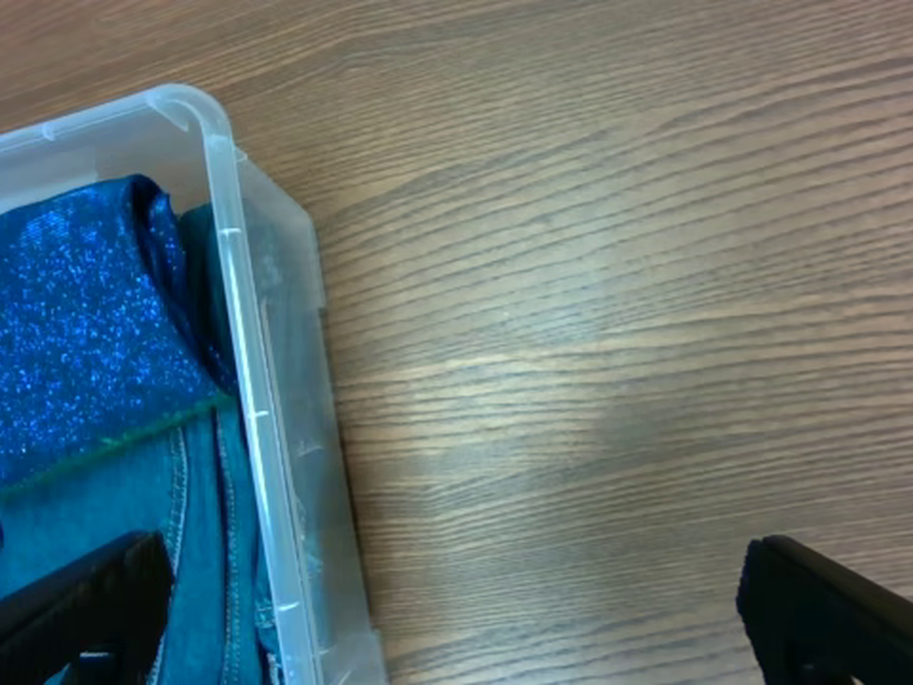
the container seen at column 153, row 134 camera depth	0.301 meters.
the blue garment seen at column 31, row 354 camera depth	0.294 meters.
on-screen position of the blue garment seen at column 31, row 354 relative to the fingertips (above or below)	Above.
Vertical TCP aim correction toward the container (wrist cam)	Up.
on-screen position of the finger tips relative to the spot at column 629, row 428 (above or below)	Below.
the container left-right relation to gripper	Left.
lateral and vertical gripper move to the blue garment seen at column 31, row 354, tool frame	Left 0.205 meters, down 0.058 meters.
